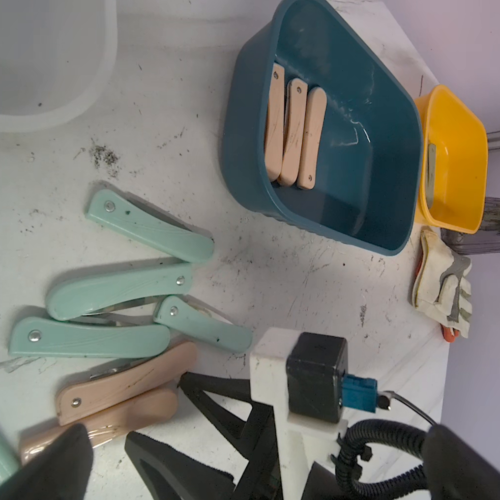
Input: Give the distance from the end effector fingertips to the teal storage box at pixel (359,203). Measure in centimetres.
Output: approximately 36.0 centimetres
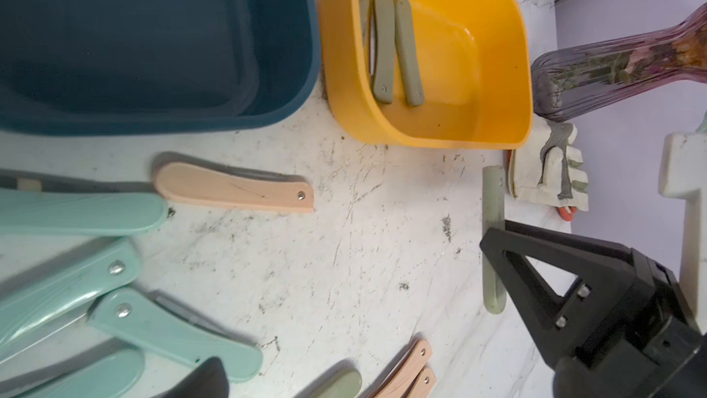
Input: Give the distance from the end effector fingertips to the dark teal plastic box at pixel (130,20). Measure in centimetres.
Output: approximately 22.5 centimetres
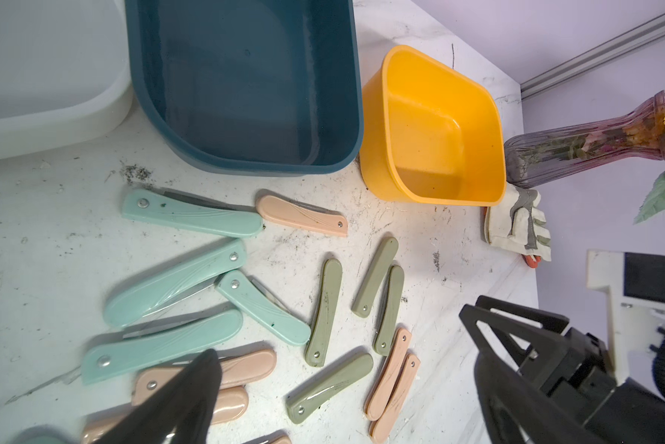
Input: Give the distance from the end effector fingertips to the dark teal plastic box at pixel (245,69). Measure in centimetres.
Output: approximately 25.4 centimetres
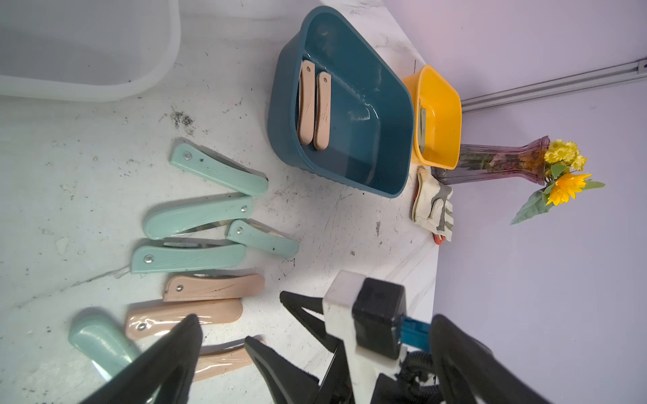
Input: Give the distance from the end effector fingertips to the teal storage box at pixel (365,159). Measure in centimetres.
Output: approximately 33.0 centimetres
